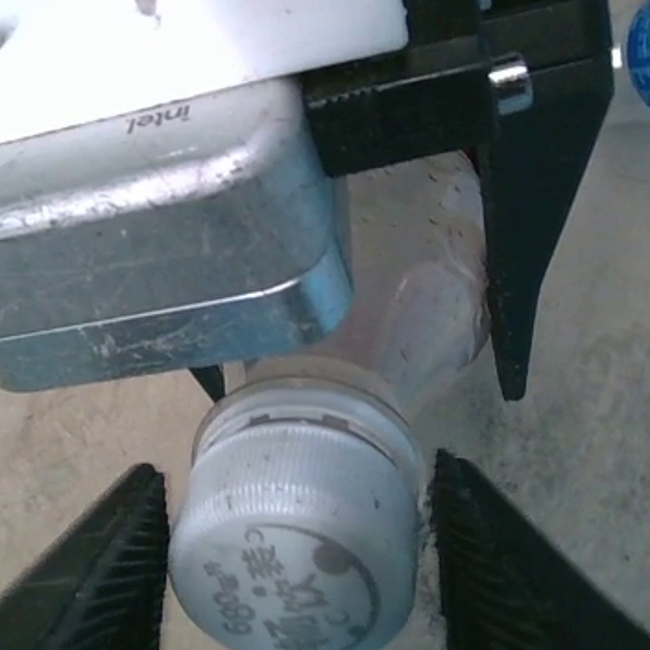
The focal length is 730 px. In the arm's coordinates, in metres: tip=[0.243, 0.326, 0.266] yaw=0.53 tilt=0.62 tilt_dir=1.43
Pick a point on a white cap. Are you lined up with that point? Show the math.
White cap: pixel (296, 532)
Going straight down, the gripper lands at: (301, 499)
Gap right in the picture ≈ -0.007 m
Gap up in the picture ≈ 0.002 m
Picture right, in the arm's axes = (cos(yaw), sin(yaw)) = (cos(0.53), sin(0.53)) = (0.863, 0.506)
Picture up, in the arm's axes = (-sin(yaw), cos(yaw)) = (-0.506, 0.863)
Move = gap right × picture right + gap up × picture up = -0.007 × (0.863, 0.506) + 0.002 × (-0.506, 0.863) = (-0.007, -0.002) m
New position = tip + move = (0.243, 0.326) + (-0.007, -0.002) = (0.236, 0.324) m
Length of the move = √((-0.007)² + (-0.002)²) = 0.007 m
Lined up (within 0.02 m)? 0.007 < 0.02, so yes
